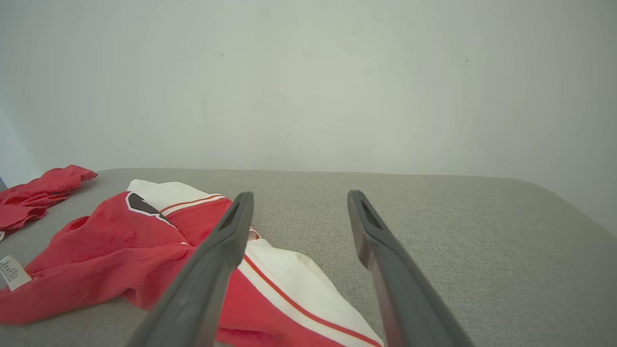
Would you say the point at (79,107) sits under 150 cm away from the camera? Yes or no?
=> Yes
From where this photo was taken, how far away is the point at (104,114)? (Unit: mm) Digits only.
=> 726
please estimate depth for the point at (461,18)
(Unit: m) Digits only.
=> 0.48
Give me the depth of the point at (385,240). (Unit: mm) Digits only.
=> 78
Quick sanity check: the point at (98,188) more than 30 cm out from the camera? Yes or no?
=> Yes
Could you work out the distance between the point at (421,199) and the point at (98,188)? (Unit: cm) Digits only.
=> 60
